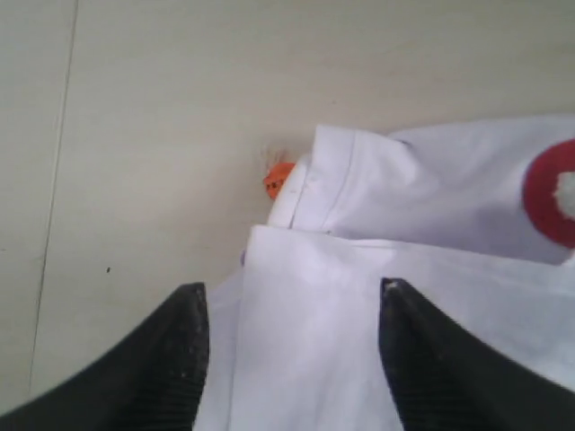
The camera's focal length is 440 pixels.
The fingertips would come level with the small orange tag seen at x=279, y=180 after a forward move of 13.6 cm.
